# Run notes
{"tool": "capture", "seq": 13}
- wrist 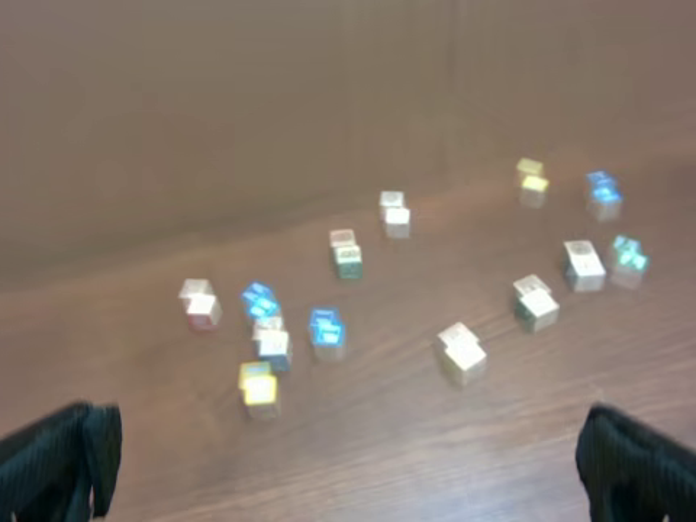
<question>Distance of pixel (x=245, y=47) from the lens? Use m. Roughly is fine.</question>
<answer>0.54 meters</answer>
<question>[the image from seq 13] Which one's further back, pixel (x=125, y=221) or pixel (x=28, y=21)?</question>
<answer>Pixel (x=125, y=221)</answer>
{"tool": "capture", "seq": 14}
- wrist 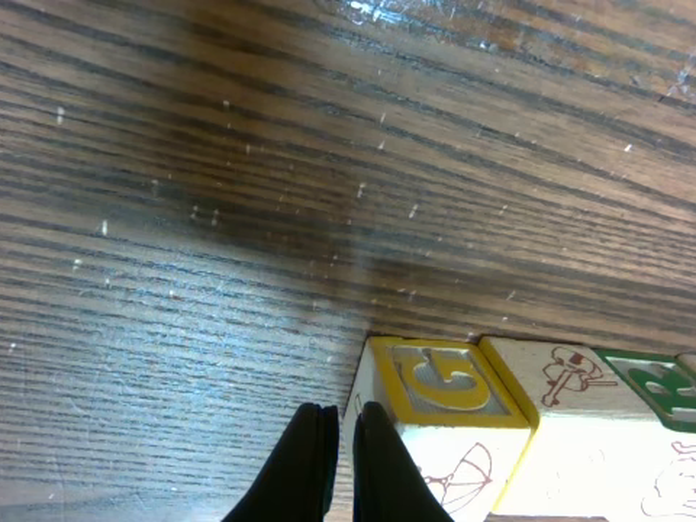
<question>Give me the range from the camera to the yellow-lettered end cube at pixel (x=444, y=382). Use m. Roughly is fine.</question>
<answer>0.11 meters</answer>
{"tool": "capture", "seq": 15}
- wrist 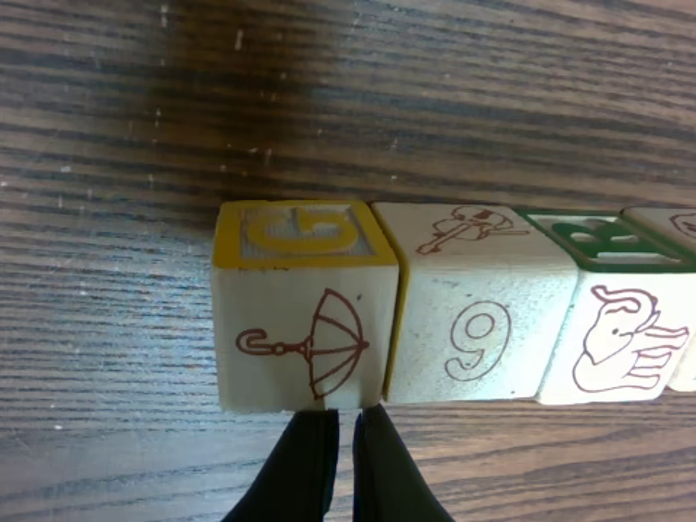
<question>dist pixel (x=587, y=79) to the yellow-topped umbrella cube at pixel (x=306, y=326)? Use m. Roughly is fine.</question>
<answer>0.08 meters</answer>
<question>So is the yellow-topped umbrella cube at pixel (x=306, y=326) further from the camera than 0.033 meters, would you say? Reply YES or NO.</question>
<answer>YES</answer>
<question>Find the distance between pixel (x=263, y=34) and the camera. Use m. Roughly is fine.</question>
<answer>0.08 meters</answer>
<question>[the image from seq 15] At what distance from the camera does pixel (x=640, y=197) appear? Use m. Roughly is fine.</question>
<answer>0.11 meters</answer>
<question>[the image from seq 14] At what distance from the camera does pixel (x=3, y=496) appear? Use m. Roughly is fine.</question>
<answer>0.12 meters</answer>
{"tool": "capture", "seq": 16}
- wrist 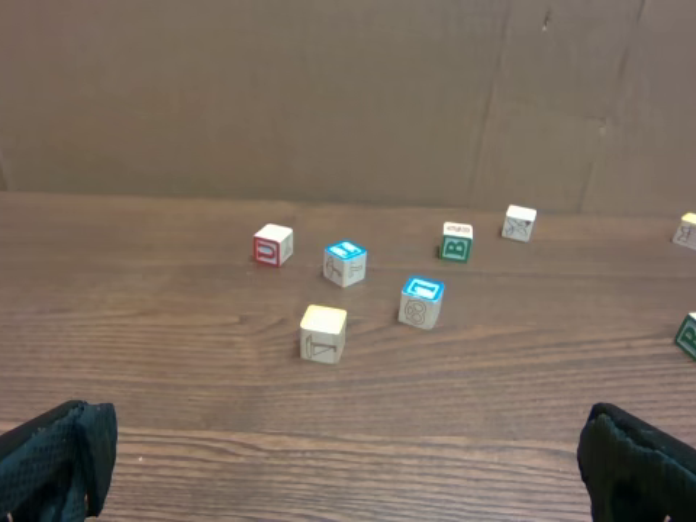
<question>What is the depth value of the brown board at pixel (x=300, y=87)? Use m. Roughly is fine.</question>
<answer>0.57 meters</answer>
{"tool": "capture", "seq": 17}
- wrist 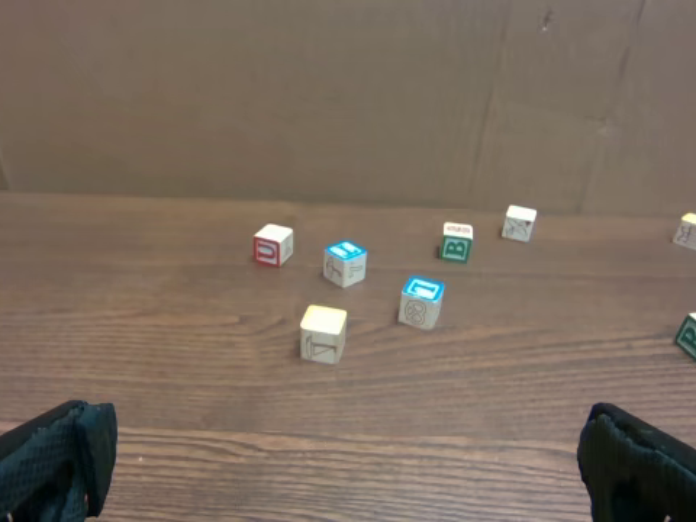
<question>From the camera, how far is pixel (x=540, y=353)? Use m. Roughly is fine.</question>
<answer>0.38 meters</answer>
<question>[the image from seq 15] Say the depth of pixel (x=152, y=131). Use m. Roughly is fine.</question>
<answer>0.09 meters</answer>
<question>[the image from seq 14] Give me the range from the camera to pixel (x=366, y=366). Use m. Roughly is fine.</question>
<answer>0.11 meters</answer>
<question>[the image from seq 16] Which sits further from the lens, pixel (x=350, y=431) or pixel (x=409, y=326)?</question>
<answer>Pixel (x=409, y=326)</answer>
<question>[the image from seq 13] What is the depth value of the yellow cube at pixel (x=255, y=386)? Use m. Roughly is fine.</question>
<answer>0.46 meters</answer>
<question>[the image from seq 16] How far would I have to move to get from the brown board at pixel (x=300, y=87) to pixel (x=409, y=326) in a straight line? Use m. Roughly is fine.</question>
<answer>0.33 meters</answer>
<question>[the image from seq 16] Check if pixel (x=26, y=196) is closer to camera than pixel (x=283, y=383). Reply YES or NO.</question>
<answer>NO</answer>
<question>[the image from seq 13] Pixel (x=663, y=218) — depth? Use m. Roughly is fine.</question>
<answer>0.63 meters</answer>
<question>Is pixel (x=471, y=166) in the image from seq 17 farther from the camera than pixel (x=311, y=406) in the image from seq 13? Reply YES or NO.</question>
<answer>YES</answer>
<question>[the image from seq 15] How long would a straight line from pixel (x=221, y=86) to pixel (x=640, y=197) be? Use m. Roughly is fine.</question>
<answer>0.10 meters</answer>
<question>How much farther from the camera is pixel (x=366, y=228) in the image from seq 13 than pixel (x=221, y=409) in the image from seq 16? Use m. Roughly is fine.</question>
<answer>0.36 meters</answer>
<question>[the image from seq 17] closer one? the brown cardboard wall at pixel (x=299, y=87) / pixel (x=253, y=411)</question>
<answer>Pixel (x=253, y=411)</answer>
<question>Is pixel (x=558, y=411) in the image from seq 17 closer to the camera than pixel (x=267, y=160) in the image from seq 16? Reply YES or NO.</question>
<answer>YES</answer>
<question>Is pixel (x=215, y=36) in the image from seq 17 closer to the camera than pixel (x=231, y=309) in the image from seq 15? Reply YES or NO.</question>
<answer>NO</answer>
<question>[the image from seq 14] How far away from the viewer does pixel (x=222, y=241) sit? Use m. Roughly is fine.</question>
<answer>0.10 meters</answer>
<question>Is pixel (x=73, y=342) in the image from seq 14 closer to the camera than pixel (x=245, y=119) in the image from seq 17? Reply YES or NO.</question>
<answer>YES</answer>
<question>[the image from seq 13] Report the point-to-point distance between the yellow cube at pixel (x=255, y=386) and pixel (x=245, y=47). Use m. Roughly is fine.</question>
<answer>0.38 meters</answer>
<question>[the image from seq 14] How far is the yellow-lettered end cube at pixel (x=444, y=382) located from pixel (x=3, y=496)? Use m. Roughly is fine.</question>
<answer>0.12 meters</answer>
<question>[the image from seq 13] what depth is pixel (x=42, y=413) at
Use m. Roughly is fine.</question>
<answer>0.49 meters</answer>
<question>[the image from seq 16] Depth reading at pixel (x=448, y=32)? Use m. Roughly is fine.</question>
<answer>0.53 meters</answer>
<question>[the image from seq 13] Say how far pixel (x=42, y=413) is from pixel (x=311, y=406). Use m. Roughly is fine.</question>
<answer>0.29 meters</answer>
